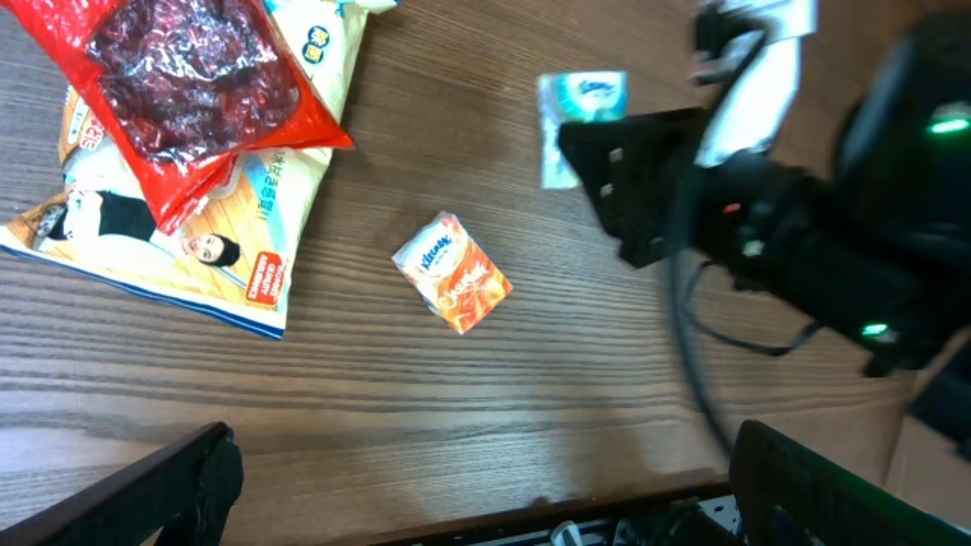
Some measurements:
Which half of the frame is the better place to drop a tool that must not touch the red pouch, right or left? right
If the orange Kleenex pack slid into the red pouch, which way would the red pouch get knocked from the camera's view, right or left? left
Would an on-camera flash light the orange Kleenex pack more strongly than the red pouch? no
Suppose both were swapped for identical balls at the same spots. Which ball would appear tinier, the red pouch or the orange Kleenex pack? the orange Kleenex pack
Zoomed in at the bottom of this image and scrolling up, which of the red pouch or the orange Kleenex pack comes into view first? the orange Kleenex pack
